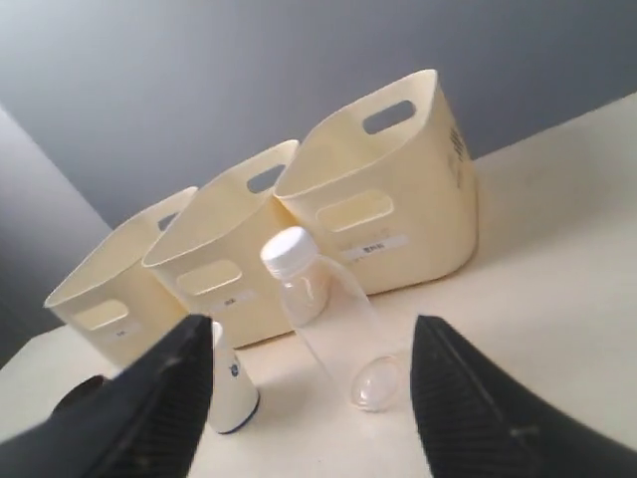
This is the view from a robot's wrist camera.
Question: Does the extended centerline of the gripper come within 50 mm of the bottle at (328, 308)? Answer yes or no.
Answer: No

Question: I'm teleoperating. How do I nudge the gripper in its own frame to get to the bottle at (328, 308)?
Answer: Right: 12 mm, down: 115 mm, forward: 211 mm

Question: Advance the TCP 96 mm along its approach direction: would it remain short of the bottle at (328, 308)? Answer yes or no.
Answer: Yes

